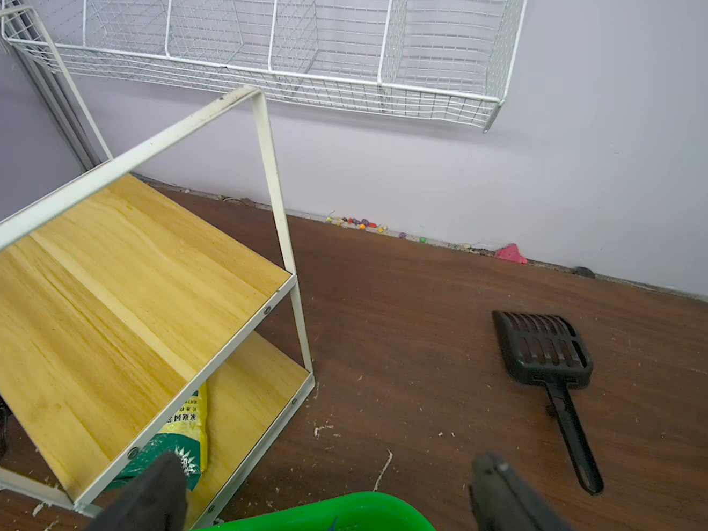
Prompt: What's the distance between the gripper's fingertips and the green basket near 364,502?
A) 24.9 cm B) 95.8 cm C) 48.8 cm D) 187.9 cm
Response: A

